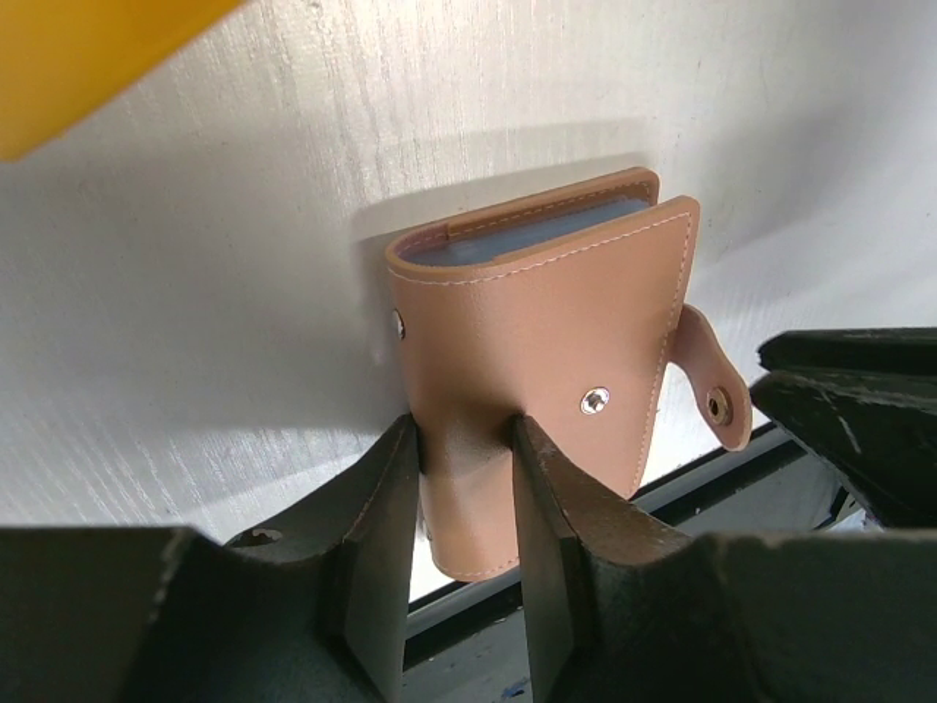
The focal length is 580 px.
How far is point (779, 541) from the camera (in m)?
0.033
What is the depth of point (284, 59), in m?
0.096
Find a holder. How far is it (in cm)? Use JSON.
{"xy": [542, 337], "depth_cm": 13.3}
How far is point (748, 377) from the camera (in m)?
0.227
